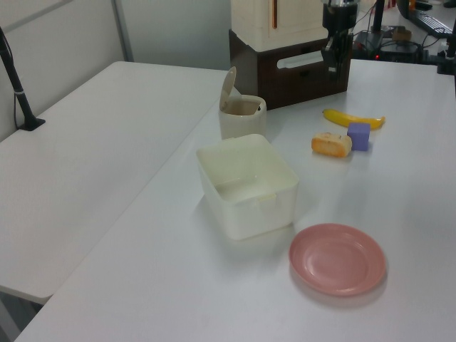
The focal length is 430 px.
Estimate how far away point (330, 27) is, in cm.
97.1
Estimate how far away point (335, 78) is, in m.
1.048
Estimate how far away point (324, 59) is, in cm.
100.6
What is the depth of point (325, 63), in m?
1.015
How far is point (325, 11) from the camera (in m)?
0.964
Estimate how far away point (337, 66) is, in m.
1.028
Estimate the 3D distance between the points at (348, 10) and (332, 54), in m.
0.097
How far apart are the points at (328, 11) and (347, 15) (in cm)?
4.1
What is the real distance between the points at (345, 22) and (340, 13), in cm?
2.3
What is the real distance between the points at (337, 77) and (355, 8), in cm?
16.2
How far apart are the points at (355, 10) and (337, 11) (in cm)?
4.3
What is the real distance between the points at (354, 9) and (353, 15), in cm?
1.2
